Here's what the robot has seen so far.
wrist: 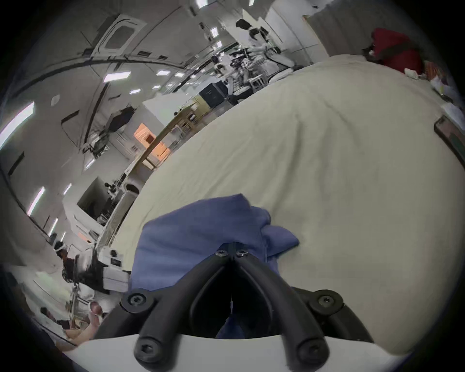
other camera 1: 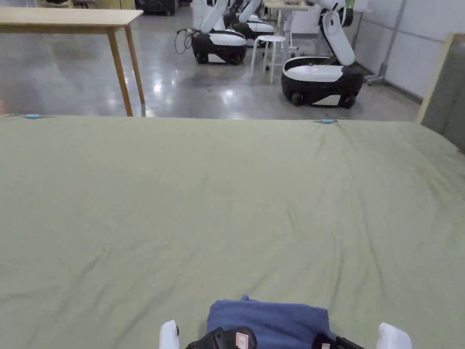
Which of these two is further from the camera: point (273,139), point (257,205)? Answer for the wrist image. point (273,139)
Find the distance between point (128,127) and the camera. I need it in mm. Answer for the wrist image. 5887
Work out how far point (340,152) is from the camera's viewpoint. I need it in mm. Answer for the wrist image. 135
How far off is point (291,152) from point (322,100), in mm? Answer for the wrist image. 191
